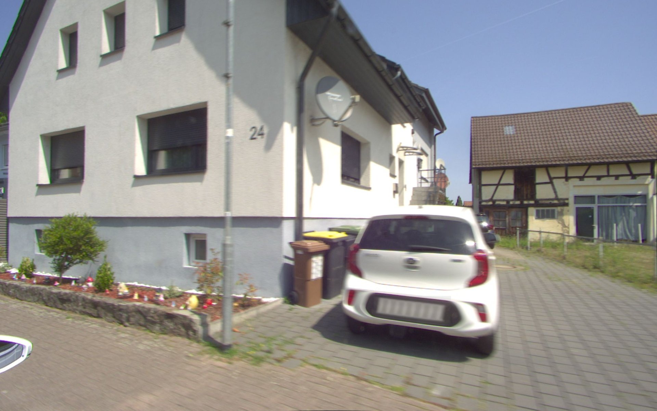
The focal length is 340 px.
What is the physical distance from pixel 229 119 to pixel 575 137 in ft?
78.3

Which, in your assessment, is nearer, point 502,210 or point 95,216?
point 95,216

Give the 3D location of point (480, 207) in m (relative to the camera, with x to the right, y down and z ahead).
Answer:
(9.52, -0.29, 21.14)

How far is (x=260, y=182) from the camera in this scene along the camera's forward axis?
5474mm

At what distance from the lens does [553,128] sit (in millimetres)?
21776

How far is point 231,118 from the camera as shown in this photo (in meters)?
3.52

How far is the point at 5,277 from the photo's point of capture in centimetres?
727

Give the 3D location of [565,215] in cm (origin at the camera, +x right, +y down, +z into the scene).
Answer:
(1365, 21, 1939)

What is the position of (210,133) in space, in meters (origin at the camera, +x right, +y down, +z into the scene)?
(-2.10, -1.33, 5.97)

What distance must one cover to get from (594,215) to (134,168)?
22713mm

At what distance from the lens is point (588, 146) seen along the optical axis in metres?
19.8

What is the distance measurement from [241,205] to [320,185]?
153cm

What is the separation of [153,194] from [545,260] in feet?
37.1

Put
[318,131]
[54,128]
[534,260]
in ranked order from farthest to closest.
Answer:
[534,260] > [54,128] > [318,131]

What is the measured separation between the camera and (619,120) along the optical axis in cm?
2068

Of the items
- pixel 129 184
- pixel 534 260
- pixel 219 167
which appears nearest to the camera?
pixel 219 167

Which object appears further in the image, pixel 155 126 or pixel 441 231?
pixel 155 126

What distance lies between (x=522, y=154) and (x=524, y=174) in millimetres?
1274

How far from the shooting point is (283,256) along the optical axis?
17.4 ft

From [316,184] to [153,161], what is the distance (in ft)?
12.0

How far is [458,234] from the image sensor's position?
3398 mm

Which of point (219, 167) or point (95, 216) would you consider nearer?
point (219, 167)

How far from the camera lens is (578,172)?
63.2 feet
